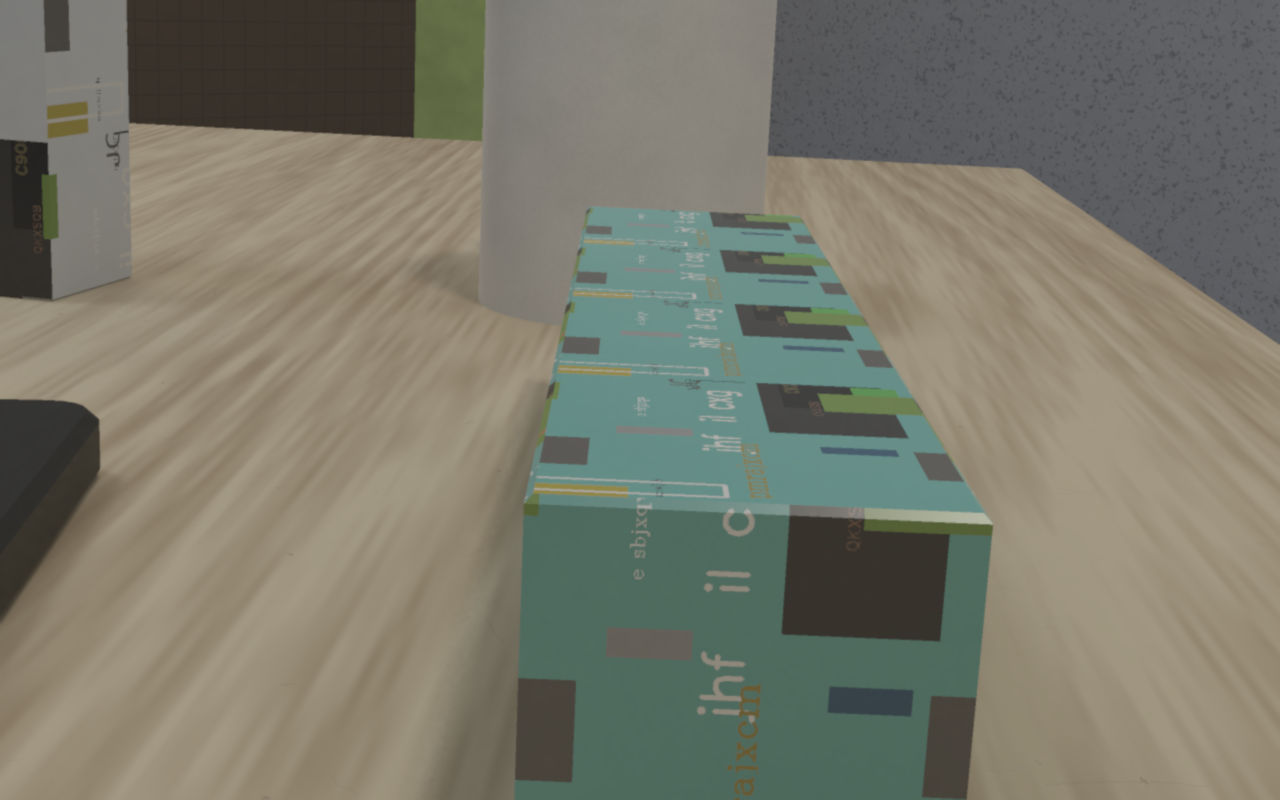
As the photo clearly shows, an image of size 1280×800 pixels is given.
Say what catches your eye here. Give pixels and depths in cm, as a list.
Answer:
- mug (613, 127): 43.7 cm

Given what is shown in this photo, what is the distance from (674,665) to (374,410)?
7.82 inches

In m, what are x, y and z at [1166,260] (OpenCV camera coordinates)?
(1.114, -0.295, 3.824)

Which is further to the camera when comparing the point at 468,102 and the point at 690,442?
the point at 468,102

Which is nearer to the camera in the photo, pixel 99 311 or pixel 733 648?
pixel 733 648

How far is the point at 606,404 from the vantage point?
0.20m

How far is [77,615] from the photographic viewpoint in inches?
9.63

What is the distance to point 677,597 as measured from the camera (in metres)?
0.17

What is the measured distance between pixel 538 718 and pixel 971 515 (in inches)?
1.78

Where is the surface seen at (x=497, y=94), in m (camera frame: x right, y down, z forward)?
(-0.036, -0.077, 0.454)

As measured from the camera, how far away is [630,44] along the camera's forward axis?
43.3cm

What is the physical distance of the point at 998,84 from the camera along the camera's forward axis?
408.9 centimetres

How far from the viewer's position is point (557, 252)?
448mm

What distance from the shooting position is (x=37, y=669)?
0.23 metres

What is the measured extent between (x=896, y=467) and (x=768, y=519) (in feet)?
0.07

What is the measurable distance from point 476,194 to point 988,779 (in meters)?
0.51

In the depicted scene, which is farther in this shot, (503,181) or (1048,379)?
(503,181)

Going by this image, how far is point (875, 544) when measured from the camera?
0.553 feet
